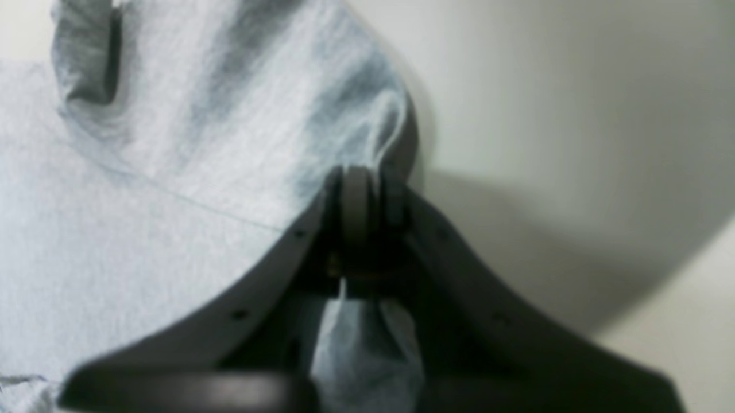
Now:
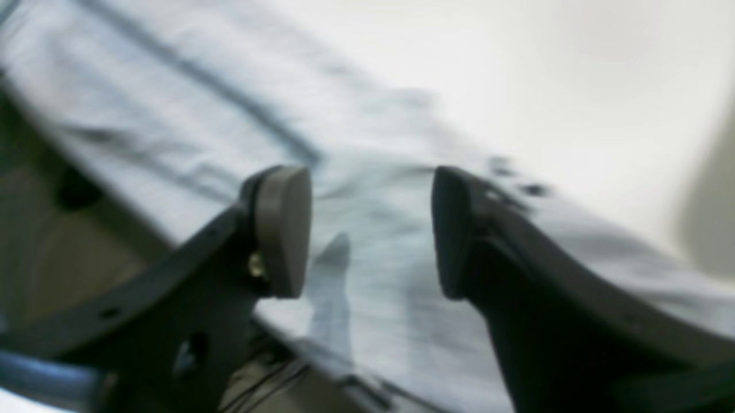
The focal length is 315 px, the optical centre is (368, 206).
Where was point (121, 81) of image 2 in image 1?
out of view
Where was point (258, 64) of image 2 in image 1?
out of view
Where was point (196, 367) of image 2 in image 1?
on the gripper
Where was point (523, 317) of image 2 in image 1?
on the gripper
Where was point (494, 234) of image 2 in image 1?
on the gripper
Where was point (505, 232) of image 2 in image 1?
on the gripper
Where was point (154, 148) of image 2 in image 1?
out of view
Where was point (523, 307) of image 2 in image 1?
on the gripper
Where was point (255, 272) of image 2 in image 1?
on the gripper
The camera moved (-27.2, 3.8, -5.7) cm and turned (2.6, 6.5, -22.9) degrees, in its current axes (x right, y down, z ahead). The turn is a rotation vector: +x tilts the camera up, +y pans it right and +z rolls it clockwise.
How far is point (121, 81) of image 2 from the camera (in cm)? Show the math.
Same point in image 1: out of view, so can't triangulate
Depth by eye ~ 25.1 cm
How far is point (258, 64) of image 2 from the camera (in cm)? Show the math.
Same point in image 1: out of view, so can't triangulate
Depth by eye ~ 23.0 cm
